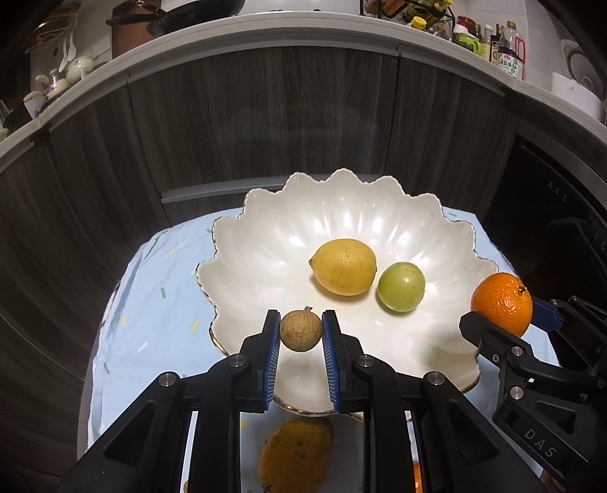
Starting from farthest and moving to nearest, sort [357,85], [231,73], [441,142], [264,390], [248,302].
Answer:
[441,142], [357,85], [231,73], [248,302], [264,390]

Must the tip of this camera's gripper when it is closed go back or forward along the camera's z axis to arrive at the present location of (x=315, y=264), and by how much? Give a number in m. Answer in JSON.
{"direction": "forward", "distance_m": 0.090}

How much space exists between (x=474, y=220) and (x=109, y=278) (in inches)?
44.70

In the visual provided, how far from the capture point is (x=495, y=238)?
0.556 meters

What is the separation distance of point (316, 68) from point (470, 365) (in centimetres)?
51.8

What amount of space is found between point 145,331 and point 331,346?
0.718 ft

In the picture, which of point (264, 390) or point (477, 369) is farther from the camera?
point (477, 369)

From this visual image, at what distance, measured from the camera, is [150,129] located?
0.393 metres

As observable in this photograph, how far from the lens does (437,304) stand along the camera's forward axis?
218 millimetres

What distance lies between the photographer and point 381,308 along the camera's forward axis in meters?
0.225

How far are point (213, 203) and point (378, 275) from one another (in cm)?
46.3

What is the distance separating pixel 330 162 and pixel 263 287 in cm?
39.2

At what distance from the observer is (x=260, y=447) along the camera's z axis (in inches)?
5.46

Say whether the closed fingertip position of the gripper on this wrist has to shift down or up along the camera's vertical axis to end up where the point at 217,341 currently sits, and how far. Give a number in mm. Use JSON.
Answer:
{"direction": "down", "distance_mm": 19}

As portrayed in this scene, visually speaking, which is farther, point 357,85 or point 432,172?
point 432,172

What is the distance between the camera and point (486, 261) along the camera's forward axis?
18.4cm

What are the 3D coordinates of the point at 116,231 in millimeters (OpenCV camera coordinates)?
(-598, -86, 583)

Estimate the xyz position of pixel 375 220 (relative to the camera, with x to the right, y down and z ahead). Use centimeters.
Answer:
(9.9, -4.9, 29.2)

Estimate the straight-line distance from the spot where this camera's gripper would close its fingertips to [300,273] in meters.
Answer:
0.130

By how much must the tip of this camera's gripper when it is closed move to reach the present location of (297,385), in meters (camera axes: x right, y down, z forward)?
(-0.002, 0.056, 0.019)

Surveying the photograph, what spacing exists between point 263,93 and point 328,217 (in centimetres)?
31.5

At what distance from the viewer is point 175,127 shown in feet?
1.331

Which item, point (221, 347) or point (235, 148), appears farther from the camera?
point (235, 148)

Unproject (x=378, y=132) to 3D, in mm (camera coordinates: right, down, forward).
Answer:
(180, -288, 458)

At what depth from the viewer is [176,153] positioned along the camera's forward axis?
1.479 feet

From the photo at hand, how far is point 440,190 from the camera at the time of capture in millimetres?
576

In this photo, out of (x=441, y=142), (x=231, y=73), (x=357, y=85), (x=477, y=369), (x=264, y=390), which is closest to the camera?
(x=264, y=390)
